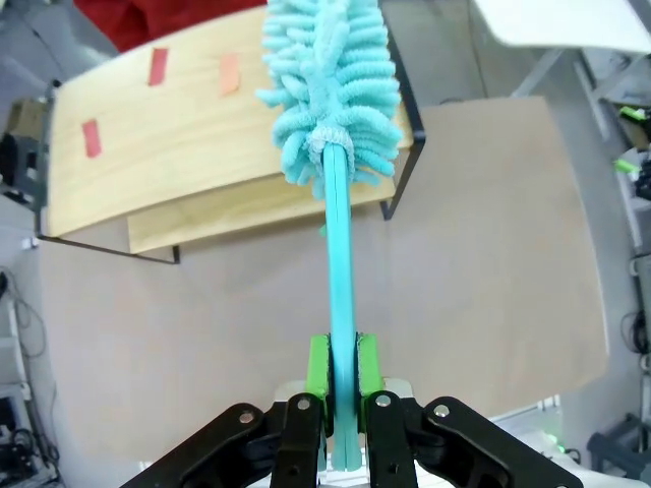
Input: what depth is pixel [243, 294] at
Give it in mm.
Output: 645 mm
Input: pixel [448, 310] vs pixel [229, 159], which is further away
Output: pixel [448, 310]
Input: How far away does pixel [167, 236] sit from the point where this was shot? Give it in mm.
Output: 498 mm
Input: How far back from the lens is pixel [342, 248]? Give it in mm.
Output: 136 mm
